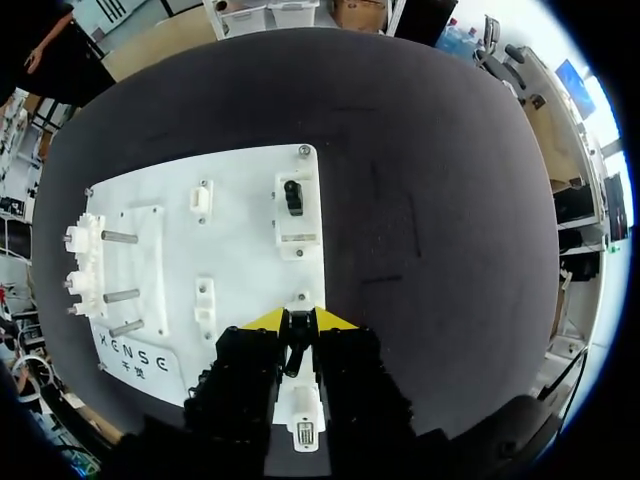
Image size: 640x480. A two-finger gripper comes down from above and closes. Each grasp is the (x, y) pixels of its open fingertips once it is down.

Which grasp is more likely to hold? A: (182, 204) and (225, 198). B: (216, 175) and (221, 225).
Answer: A

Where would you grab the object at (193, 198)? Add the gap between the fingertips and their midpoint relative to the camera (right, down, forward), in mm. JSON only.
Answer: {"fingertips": [[186, 203], [220, 201]], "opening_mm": 33, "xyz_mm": [-85, -25, 155]}

